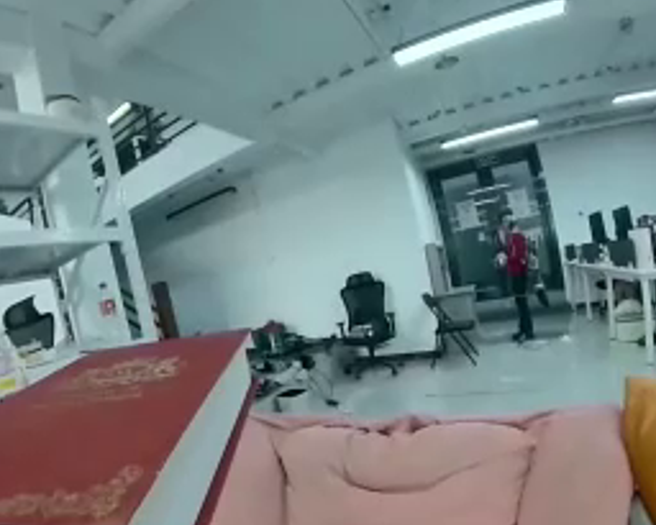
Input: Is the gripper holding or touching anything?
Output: No gripper is visible, so it's unclear.
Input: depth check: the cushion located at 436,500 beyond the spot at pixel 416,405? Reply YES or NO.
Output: NO
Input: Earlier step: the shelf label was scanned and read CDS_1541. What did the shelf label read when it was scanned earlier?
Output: CDS_1541
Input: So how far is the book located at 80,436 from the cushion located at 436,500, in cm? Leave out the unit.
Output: 50
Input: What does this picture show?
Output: It shows a bright office-like room with pink padded seating and a red item with gold decoration up close, and chairs, desks and a person near a dark-framed glass door in the background.
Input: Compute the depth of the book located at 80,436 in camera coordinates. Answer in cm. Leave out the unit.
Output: 13
